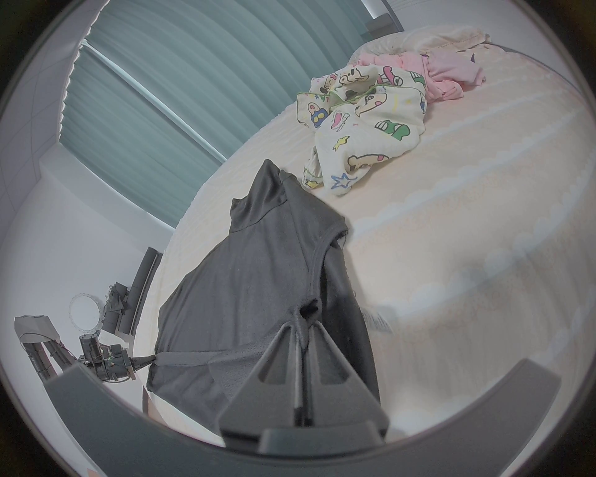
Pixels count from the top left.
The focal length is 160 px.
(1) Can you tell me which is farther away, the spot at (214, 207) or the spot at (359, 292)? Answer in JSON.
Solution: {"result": "spot at (214, 207)"}
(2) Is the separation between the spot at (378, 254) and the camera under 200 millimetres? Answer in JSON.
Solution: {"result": true}
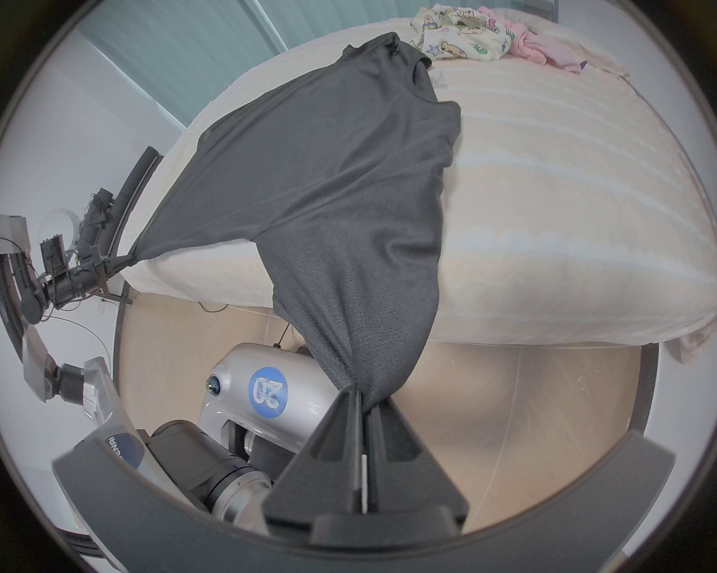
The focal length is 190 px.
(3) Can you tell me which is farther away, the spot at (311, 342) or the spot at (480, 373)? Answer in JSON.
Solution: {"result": "spot at (480, 373)"}
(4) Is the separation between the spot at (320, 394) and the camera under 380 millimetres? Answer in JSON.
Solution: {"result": true}
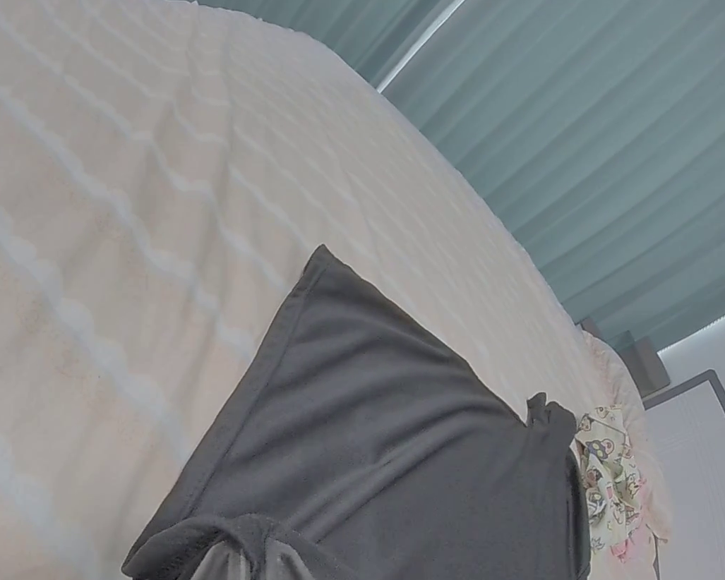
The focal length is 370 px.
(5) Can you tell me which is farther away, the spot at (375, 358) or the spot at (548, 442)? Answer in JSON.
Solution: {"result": "spot at (548, 442)"}
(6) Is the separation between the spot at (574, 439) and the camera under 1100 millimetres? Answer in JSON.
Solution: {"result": true}
